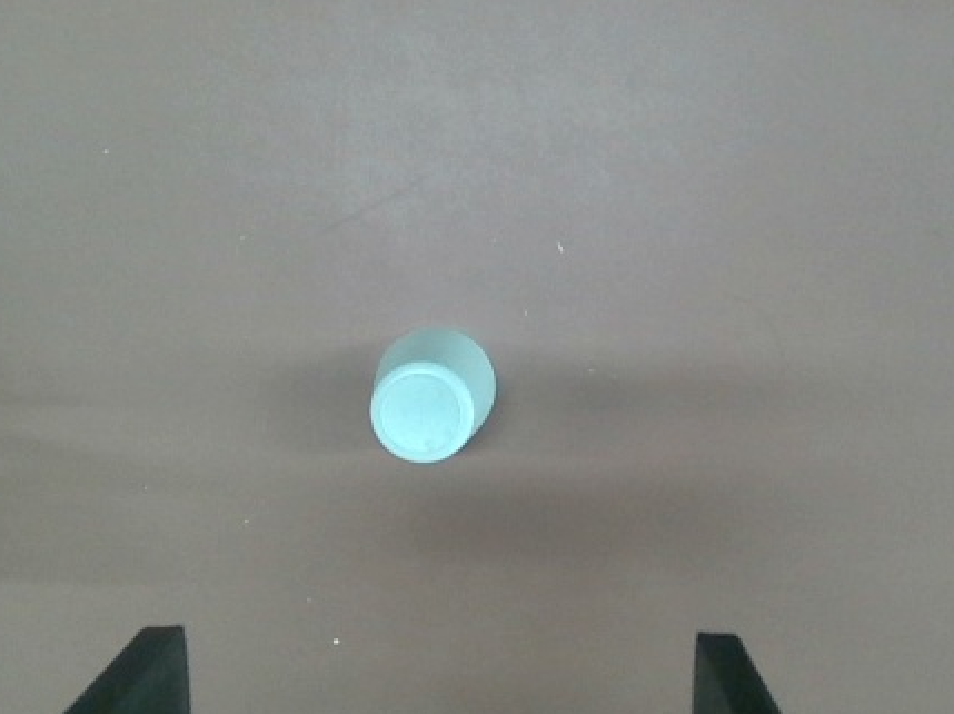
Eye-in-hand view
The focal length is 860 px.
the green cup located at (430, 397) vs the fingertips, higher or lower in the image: higher
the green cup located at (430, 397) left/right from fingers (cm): 2.8 to the left
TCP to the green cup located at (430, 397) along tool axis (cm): 29.7
